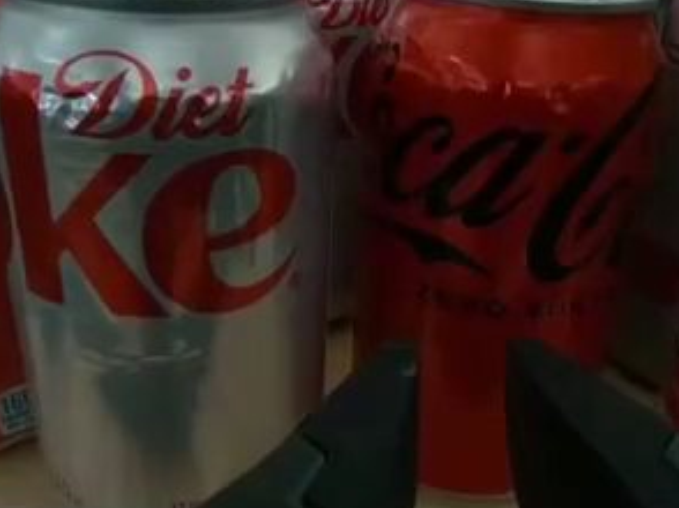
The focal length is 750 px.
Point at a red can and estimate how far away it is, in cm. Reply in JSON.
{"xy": [511, 65], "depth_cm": 13.8}
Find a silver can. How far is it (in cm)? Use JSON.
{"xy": [151, 63], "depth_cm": 11.3}
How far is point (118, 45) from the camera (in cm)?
11.3
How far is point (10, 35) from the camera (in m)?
0.116
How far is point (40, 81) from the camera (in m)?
0.112
